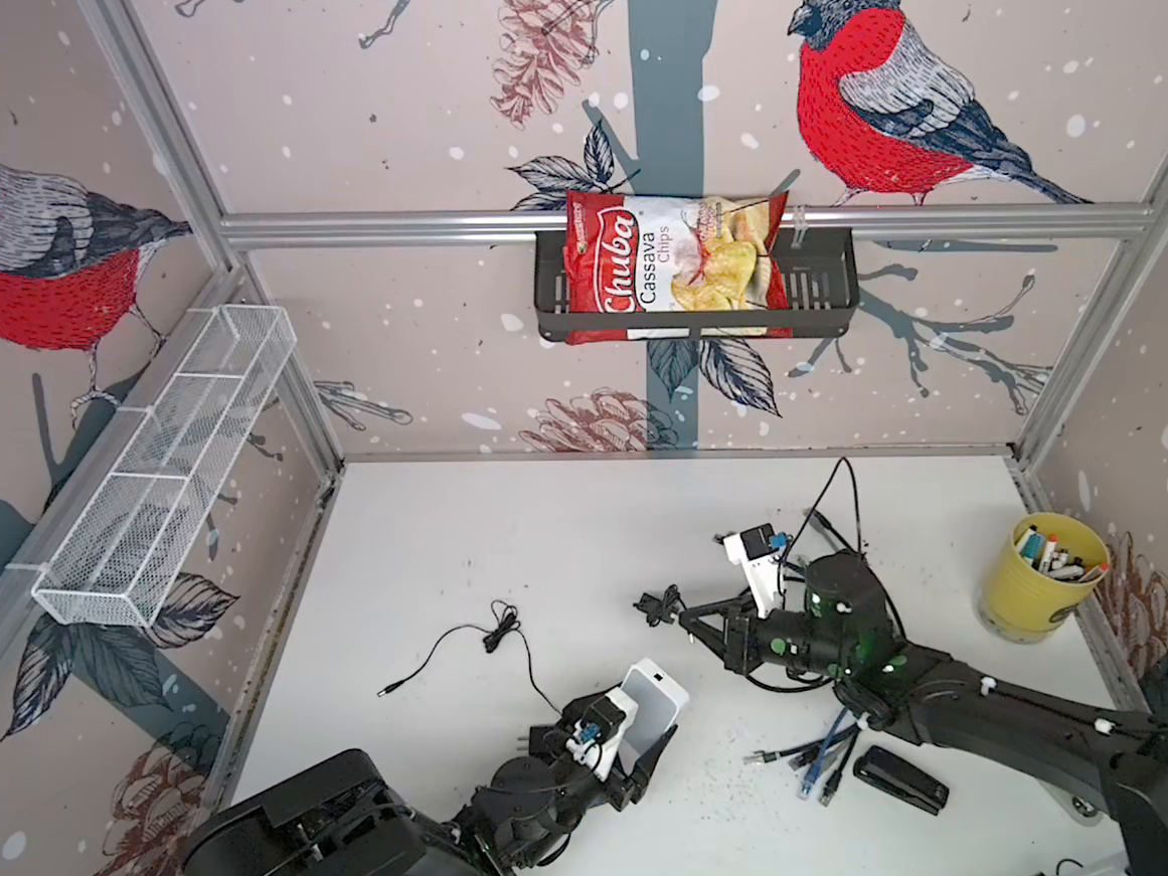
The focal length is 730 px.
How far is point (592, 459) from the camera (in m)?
1.301
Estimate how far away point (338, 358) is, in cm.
114.0
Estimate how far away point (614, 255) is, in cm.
91.2
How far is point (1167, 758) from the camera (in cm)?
49.0
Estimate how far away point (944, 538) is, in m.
1.131
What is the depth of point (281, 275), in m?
1.036
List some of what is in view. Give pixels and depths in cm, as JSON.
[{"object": "white wire mesh shelf", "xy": [140, 520], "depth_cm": 74.6}, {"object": "red cassava chips bag", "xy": [625, 251], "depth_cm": 90.6}, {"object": "yellow cup with pens", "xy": [1048, 563], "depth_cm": 93.7}, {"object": "black stapler", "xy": [880, 767], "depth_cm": 85.6}]
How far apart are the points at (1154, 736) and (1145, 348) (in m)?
0.732
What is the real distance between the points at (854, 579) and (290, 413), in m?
0.947
